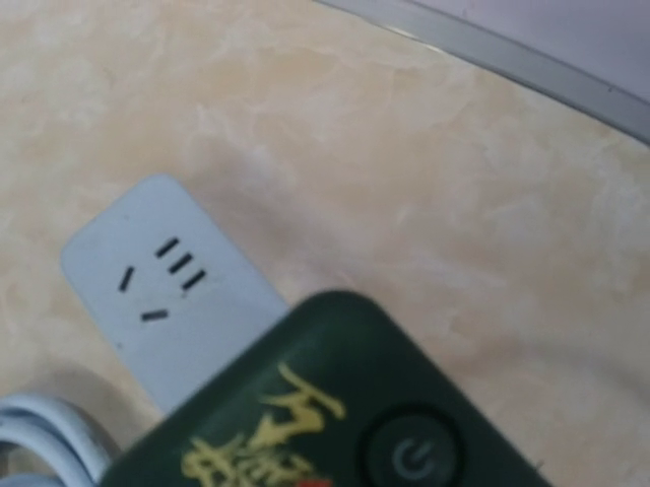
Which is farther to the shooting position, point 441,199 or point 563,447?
point 441,199

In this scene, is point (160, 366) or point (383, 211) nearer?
point (160, 366)

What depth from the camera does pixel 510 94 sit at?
19.3cm

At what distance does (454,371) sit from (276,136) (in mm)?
102

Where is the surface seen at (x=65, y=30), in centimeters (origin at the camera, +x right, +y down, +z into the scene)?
(-11.2, -9.4, 20.5)

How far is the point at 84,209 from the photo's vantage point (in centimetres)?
17.6

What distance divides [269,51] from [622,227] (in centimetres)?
15.1

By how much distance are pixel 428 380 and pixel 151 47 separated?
7.27 inches

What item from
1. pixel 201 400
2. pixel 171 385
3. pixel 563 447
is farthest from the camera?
pixel 563 447

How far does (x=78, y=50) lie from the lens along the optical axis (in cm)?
20.1

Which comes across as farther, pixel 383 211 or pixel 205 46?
pixel 205 46

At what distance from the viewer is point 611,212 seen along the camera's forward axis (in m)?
0.177

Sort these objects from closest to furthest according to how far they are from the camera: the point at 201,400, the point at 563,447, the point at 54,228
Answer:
the point at 201,400 < the point at 563,447 < the point at 54,228

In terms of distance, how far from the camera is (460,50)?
0.204m

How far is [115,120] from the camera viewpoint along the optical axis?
0.188 metres

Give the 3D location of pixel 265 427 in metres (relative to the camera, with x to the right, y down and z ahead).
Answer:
(-0.007, 0.025, 0.067)

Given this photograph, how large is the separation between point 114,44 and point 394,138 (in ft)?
0.405

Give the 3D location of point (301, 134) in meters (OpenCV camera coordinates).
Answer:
(-0.007, -0.040, 0.186)

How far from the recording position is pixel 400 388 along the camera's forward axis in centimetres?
7.0

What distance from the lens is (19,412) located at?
0.138 meters

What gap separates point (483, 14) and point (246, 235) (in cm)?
14.5

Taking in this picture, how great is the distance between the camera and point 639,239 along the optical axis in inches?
6.82

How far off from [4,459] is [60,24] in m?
0.179
